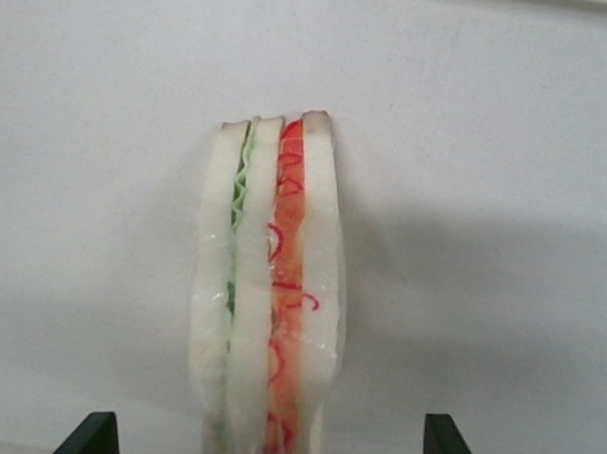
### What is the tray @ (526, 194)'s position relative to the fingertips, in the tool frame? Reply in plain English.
Getting the fingertips onto the tray @ (526, 194) requires moving 10.5 cm right, 6.8 cm up and 7.3 cm forward.

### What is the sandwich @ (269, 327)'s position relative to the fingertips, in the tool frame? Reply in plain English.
Getting the fingertips onto the sandwich @ (269, 327) requires moving 0.2 cm left, 2.8 cm up and 0.8 cm forward.

